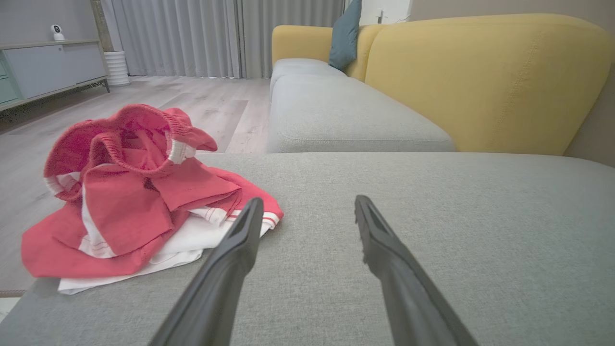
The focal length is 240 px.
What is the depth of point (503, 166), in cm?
44.1
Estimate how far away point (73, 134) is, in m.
0.217
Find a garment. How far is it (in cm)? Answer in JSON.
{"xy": [134, 192], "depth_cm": 21.9}
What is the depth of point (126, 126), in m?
0.231
